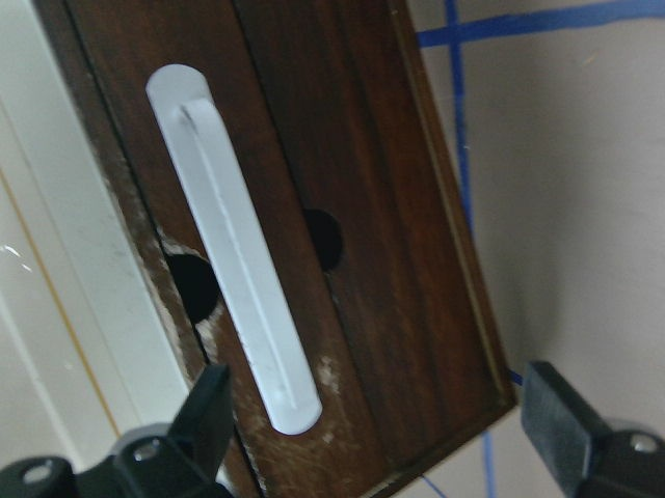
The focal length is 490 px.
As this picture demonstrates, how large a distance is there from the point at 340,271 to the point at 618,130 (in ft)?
0.529

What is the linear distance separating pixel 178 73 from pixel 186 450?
0.191 meters

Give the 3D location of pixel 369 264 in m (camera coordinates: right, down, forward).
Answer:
(0.017, 0.010, 0.297)

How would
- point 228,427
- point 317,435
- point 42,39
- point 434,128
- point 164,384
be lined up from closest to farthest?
point 228,427 → point 42,39 → point 164,384 → point 317,435 → point 434,128

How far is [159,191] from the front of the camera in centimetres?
23.7

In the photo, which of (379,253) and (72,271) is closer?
(72,271)

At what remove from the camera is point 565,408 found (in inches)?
4.37

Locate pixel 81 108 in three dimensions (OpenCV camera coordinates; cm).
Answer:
(-11.9, -6.4, 22.2)

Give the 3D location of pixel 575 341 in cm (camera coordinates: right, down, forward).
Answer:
(15.0, 6.1, 31.1)

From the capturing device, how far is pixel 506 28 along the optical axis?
0.260m

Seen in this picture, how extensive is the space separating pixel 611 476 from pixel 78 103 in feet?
0.789

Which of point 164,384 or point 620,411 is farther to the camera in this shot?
point 620,411

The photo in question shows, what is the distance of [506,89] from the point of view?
0.275 meters

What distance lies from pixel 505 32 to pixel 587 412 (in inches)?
8.61

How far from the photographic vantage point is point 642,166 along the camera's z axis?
0.231 metres

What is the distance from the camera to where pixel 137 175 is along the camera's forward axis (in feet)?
0.764

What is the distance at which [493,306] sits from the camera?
355 mm

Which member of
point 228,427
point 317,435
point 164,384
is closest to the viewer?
point 228,427

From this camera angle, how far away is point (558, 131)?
0.261m

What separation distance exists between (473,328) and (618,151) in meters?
0.152

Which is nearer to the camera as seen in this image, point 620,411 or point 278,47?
point 278,47

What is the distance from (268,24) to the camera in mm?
261

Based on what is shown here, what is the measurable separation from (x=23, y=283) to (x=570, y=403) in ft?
0.750
